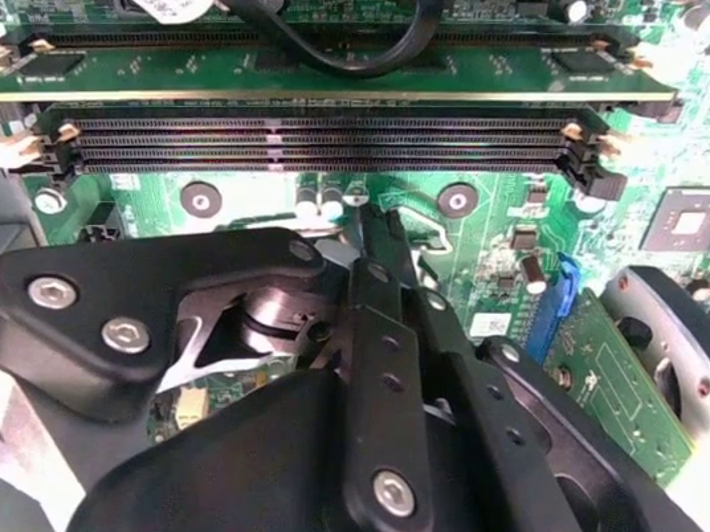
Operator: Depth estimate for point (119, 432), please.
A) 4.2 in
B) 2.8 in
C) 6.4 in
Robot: B
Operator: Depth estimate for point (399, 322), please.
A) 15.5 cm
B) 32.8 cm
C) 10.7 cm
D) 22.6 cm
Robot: C
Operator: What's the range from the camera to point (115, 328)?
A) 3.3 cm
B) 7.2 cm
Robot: B
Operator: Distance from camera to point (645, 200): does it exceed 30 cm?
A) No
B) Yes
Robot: A
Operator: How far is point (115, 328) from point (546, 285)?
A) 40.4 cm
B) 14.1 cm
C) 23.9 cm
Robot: B
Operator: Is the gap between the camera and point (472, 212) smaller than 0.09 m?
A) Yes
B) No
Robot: B
